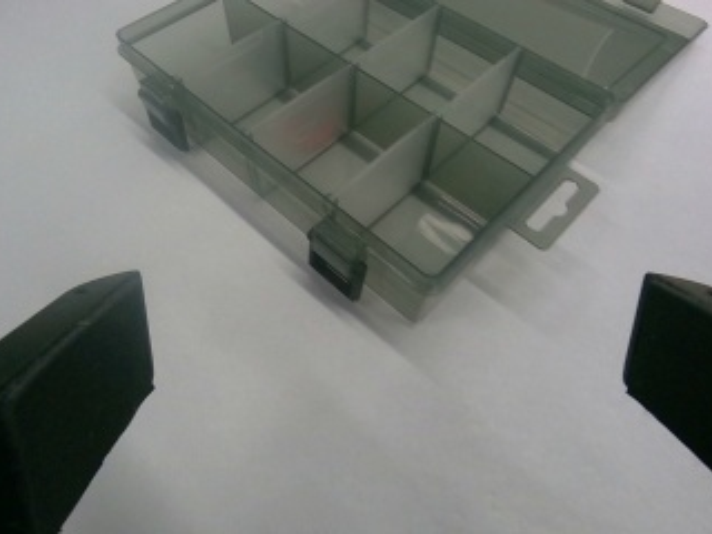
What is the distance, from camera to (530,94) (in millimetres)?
240

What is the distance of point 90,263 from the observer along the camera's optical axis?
0.21 m

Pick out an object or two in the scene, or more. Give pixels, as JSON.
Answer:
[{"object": "smoky transparent plastic compartment box", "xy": [392, 145]}]

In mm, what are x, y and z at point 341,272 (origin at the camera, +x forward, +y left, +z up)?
(185, 6, -2)

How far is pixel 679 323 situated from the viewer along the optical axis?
0.08 metres

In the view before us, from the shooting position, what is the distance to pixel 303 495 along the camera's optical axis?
164mm

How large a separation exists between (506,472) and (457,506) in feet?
0.07

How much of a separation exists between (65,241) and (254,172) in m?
0.09

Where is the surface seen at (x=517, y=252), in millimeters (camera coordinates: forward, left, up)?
(218, -72, 6)

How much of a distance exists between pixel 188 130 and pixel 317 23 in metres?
0.09

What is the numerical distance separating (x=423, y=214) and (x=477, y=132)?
5.9 centimetres

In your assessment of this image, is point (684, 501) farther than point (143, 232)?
No

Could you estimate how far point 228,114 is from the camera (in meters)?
0.24

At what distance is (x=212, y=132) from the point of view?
208 millimetres

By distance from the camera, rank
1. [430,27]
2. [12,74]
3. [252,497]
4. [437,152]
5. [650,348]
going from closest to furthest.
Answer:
[650,348] < [252,497] < [437,152] < [430,27] < [12,74]

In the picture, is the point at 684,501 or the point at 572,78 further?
the point at 572,78

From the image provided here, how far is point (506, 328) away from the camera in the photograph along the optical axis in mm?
199

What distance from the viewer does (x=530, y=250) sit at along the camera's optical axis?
8.61 inches
